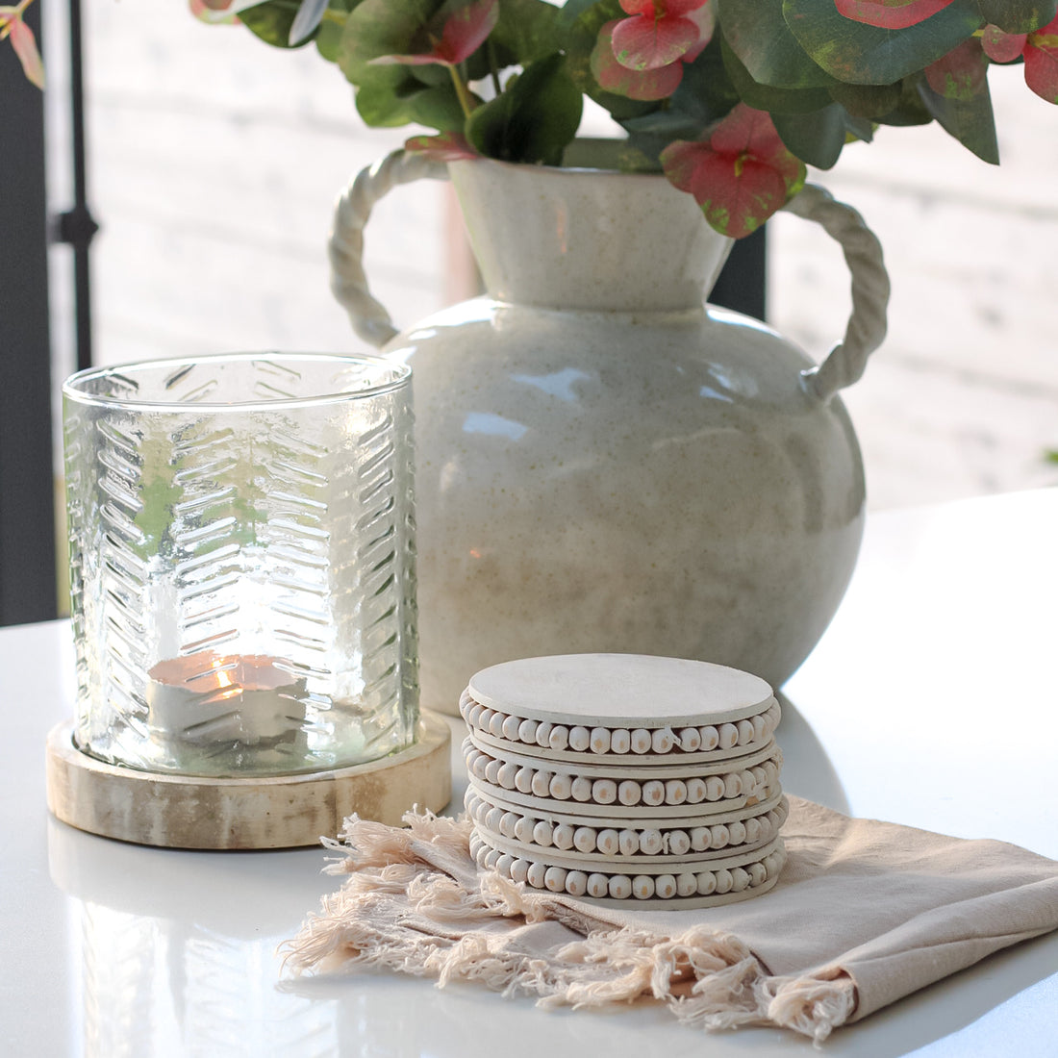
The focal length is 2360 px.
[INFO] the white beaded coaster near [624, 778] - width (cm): 10
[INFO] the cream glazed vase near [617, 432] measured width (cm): 25
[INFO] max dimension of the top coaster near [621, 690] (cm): 10
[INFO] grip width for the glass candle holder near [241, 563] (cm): 12
